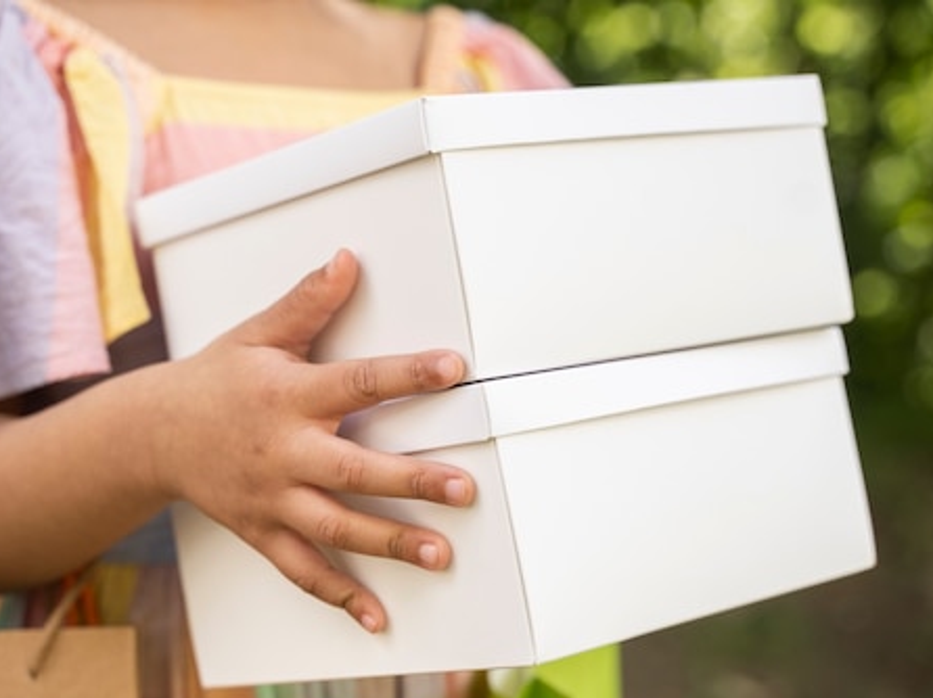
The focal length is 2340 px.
- Let me know the length of the box lid @ x=475, y=132.
A. 23 centimetres
B. 50 centimetres
- A.
- what is distance of the box lid @ x=475, y=132 to the camera
A. 75 centimetres
B. 36 centimetres
- A.
